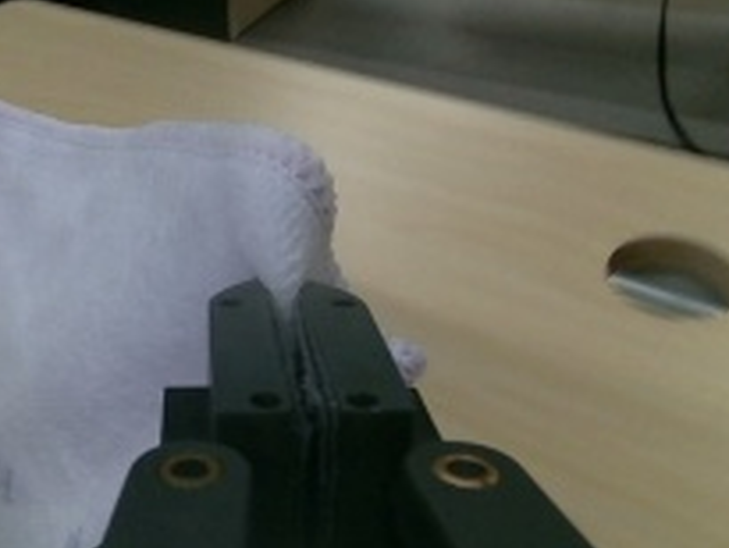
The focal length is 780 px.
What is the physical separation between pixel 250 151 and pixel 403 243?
0.749 feet

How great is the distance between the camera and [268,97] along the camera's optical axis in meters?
0.470

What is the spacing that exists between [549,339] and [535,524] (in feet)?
0.866

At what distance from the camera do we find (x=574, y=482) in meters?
0.276

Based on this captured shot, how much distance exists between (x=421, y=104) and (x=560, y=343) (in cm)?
18.6

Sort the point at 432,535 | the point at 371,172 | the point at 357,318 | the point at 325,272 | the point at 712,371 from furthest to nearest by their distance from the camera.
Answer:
1. the point at 371,172
2. the point at 712,371
3. the point at 325,272
4. the point at 357,318
5. the point at 432,535

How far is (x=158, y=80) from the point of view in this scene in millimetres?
497

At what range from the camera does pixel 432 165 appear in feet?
1.352

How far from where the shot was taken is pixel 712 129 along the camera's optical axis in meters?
1.513

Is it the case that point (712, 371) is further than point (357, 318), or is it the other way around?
point (712, 371)

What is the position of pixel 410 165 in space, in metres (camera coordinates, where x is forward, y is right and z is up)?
(0.411, 0.022, 0.056)

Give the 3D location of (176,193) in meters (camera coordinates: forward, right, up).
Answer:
(0.153, -0.038, 0.016)

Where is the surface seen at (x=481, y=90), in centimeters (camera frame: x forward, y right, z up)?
(166.5, 22.8, 37.3)

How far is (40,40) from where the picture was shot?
0.558 metres

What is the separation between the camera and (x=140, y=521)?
0.060 meters

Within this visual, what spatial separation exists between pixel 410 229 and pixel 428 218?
0.011 m

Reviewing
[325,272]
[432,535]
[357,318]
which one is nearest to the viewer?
[432,535]

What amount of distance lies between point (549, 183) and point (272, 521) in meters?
0.338

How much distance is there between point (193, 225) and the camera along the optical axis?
0.146 meters

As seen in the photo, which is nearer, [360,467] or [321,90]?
[360,467]

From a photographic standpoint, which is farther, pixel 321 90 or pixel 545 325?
pixel 321 90

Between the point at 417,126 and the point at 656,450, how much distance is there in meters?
0.220

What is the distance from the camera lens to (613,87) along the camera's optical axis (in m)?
1.634
